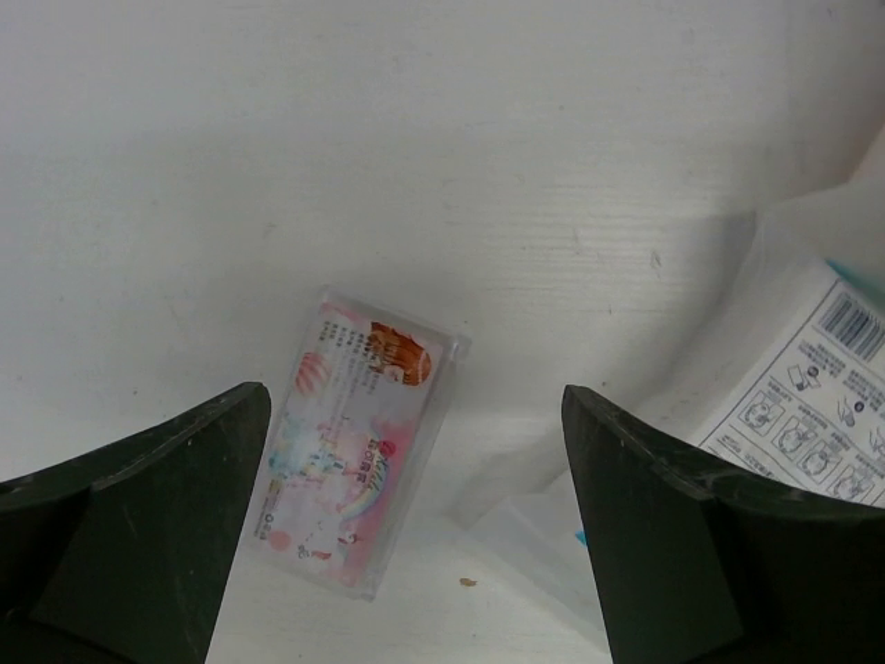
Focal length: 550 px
What forward advance puts the fingertips level with the pink sachet at (x=357, y=443)? Answer: About 2 centimeters
am i left of the pink sachet at (x=357, y=443)
(yes/no) Answer: No
